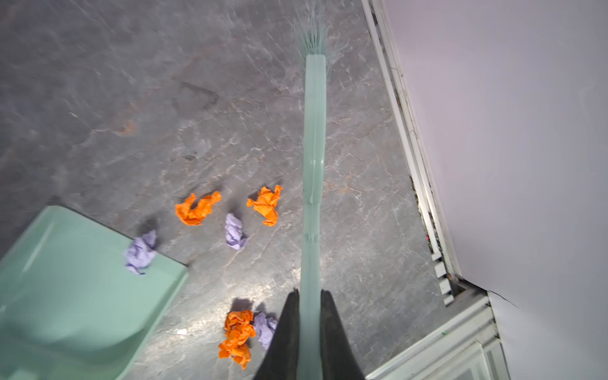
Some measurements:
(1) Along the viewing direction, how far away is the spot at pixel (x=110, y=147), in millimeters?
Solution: 224 millimeters
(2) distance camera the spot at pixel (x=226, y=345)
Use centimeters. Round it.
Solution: 24 centimeters
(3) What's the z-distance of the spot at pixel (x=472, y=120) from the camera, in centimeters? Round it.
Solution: 27 centimeters
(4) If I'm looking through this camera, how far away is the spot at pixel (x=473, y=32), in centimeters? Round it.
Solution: 23 centimeters
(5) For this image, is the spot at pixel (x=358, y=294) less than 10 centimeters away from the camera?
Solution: No
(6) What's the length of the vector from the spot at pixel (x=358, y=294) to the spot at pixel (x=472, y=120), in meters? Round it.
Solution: 0.26 meters
